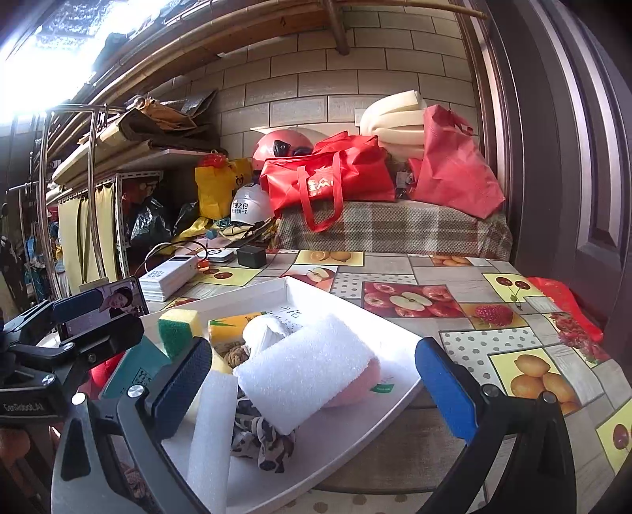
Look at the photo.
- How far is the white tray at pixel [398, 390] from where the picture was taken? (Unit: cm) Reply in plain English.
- 19.6 cm.
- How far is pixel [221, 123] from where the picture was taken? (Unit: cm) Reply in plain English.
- 102.2 cm.
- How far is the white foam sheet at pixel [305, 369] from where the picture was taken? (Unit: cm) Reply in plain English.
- 14.6 cm.
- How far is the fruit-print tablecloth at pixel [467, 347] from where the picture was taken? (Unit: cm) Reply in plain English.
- 24.3 cm.
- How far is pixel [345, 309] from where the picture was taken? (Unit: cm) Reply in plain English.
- 28.2 cm.
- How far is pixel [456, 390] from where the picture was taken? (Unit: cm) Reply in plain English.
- 6.8 cm.
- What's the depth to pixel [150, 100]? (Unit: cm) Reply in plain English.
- I'd estimate 60.7 cm.
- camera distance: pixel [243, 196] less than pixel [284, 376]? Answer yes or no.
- no
